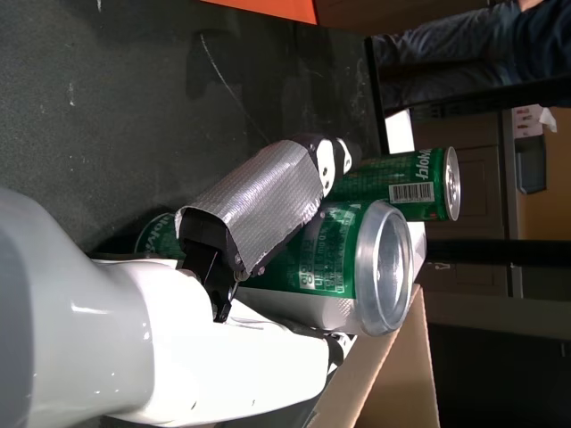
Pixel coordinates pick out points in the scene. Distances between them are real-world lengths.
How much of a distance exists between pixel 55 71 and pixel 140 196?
67 millimetres

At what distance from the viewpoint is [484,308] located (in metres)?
2.109

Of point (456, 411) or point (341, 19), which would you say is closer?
point (341, 19)

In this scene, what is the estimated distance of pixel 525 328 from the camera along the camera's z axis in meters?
2.036

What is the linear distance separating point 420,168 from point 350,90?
0.235 meters

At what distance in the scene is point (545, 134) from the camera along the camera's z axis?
6.607 feet

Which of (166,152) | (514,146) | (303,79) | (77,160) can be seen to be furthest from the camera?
(514,146)

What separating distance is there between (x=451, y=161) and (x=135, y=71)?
0.671 ft

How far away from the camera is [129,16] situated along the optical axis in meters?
0.185

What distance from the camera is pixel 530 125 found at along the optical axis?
6.274 feet

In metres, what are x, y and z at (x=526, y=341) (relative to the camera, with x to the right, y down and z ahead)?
(1.439, 0.761, 2.096)

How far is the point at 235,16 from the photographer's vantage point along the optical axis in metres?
0.258

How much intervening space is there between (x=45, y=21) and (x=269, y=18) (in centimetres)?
18.9

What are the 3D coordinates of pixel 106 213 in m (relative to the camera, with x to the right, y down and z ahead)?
(-0.088, -0.001, 0.169)

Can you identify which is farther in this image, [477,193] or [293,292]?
[477,193]

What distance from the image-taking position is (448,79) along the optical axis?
4.773 ft

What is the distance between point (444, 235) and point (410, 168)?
192.7cm

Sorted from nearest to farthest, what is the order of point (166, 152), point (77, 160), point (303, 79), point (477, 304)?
point (77, 160) < point (166, 152) < point (303, 79) < point (477, 304)

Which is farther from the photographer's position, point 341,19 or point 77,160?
point 341,19

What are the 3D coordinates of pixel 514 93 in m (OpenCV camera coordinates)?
(0.362, -0.198, 0.557)

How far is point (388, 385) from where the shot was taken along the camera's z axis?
1.193 ft

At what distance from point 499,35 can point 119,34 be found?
1.520 meters

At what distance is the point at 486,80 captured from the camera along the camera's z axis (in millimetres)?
1387
